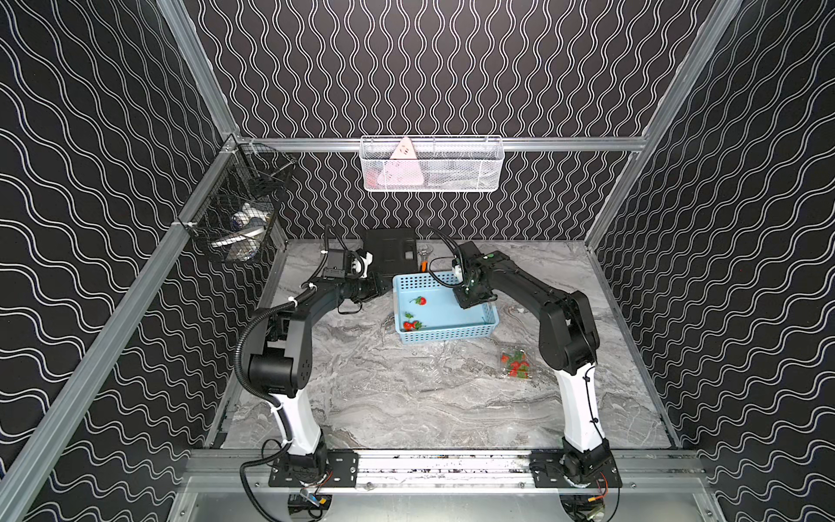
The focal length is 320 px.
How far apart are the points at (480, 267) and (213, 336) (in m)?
0.724
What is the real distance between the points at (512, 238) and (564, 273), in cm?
23.9
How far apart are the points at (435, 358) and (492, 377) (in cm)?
16.4
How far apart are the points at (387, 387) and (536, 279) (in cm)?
49.4
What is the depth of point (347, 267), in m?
0.816
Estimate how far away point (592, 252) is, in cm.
126.6
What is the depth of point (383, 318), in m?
1.016
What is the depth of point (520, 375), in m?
0.890
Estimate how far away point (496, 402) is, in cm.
85.8
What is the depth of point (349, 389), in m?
0.876
